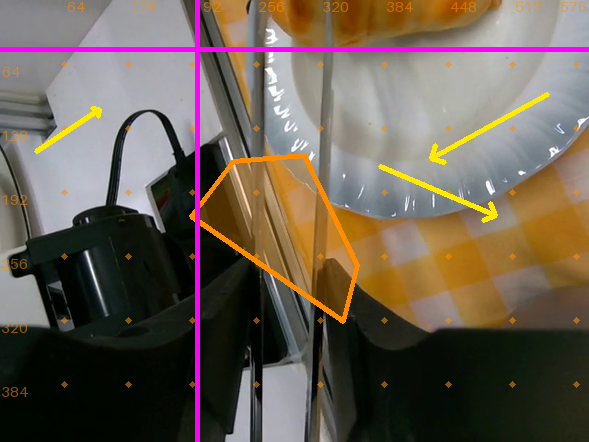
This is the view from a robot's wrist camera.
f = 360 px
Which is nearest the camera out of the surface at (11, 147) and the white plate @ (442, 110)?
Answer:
the white plate @ (442, 110)
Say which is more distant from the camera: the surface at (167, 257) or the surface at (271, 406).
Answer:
the surface at (271, 406)
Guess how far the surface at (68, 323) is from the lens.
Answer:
19.1 centimetres
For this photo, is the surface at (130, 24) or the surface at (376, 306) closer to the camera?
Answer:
the surface at (376, 306)
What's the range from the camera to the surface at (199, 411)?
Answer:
7.4 centimetres
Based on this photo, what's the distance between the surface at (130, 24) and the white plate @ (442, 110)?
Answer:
33.2 centimetres
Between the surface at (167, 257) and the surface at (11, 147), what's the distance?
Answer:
49.6 centimetres
